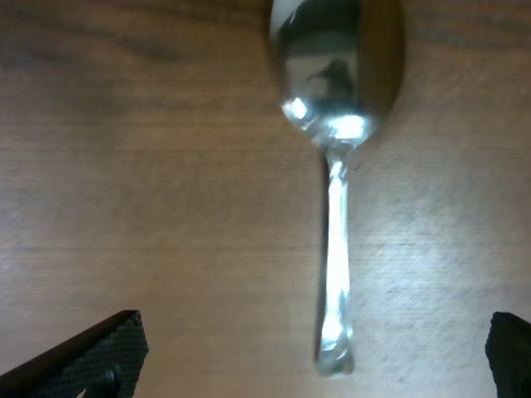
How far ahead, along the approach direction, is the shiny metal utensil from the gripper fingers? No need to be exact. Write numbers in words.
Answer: Five centimetres
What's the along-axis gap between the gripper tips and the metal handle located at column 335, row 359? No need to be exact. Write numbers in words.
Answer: Six centimetres
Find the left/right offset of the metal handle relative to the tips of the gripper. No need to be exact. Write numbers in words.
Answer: Right one centimetre
